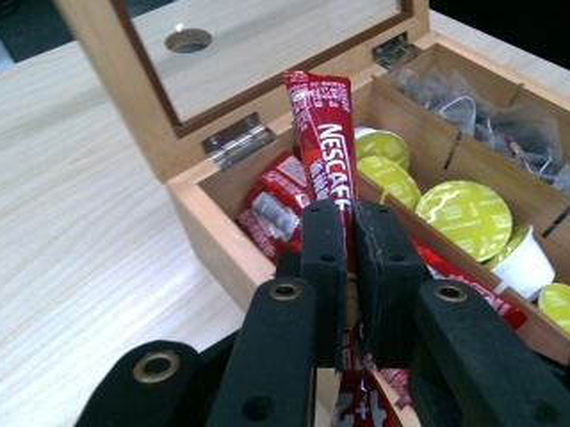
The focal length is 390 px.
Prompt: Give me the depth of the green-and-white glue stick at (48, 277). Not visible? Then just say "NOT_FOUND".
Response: NOT_FOUND

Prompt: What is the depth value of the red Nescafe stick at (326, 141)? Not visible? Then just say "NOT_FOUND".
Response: 12.4 centimeters.

